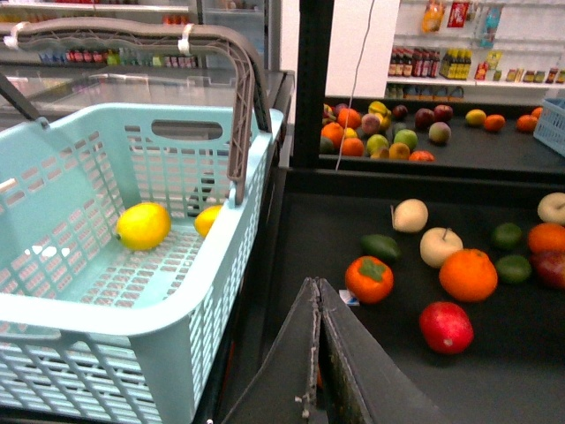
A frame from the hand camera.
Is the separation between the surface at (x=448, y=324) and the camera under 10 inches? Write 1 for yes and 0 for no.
0
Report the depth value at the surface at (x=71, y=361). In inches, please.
8.8 inches.
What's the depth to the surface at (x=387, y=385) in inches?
2.5 inches.
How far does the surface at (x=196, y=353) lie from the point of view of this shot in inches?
10.1 inches.
